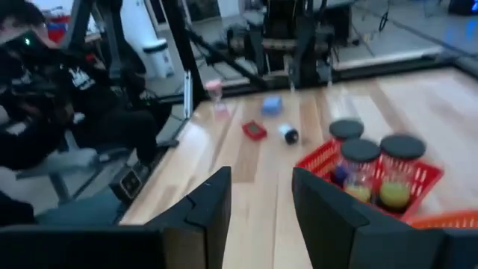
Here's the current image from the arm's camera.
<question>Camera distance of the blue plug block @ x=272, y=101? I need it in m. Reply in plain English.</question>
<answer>I'd estimate 0.641 meters.</answer>
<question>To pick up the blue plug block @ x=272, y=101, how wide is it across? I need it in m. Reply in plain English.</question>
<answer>That'd be about 0.051 meters.</answer>
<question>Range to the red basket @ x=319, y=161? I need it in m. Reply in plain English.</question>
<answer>I'd estimate 0.392 meters.</answer>
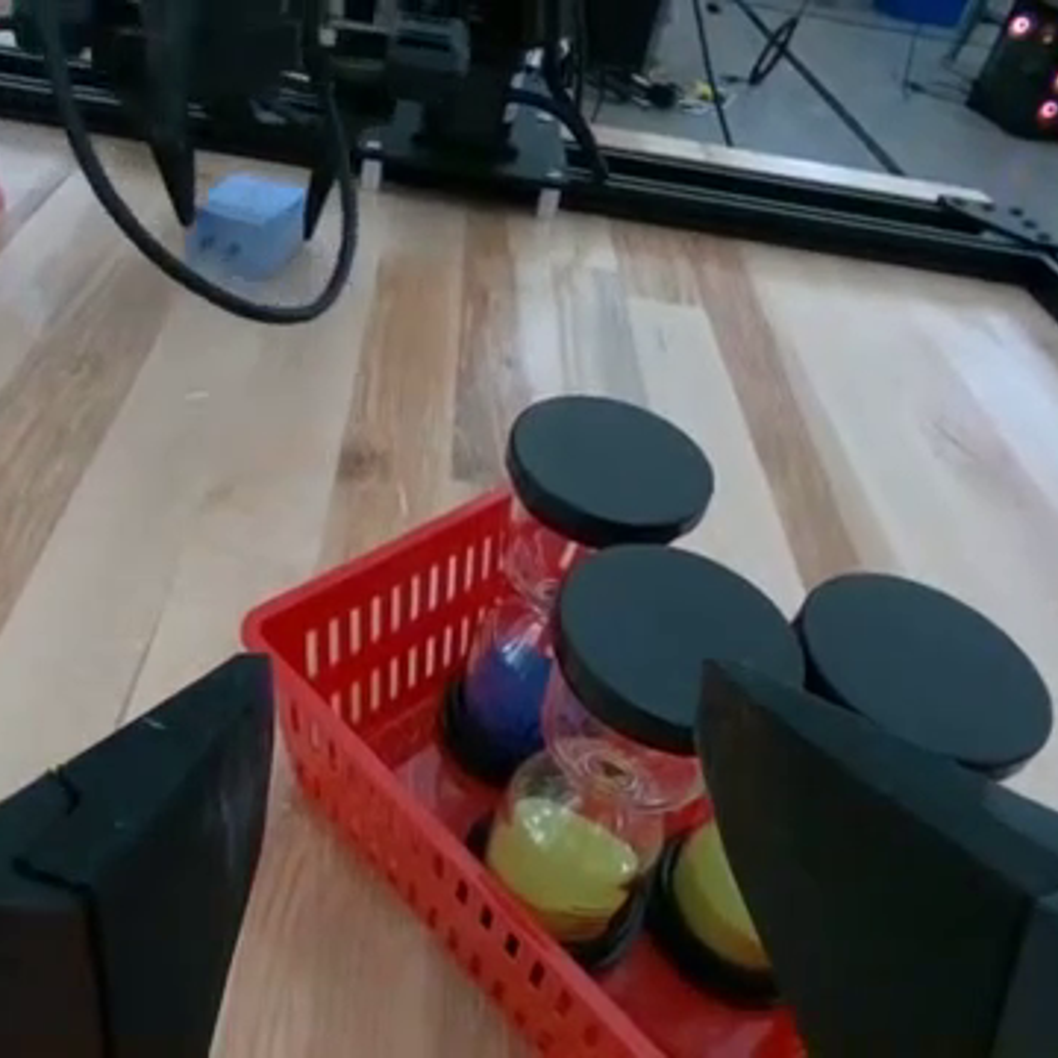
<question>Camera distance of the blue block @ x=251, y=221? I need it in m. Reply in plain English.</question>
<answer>I'd estimate 0.449 meters.</answer>
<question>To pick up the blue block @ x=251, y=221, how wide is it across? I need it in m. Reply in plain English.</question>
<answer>That'd be about 0.054 meters.</answer>
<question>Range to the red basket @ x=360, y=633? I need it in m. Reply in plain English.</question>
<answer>I'd estimate 0.251 meters.</answer>
